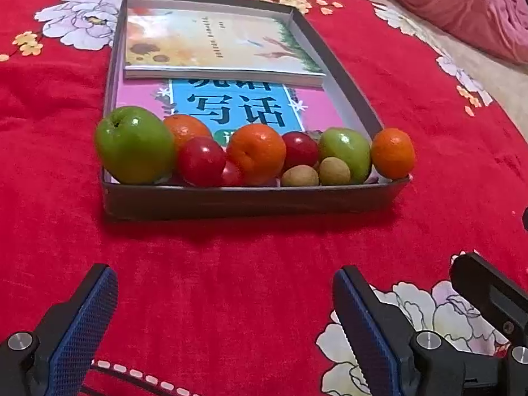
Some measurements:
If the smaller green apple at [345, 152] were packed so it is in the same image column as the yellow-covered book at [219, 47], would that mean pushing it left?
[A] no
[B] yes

B

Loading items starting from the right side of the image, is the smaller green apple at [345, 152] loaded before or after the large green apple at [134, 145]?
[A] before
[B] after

A

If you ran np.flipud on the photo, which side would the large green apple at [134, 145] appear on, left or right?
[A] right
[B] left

B

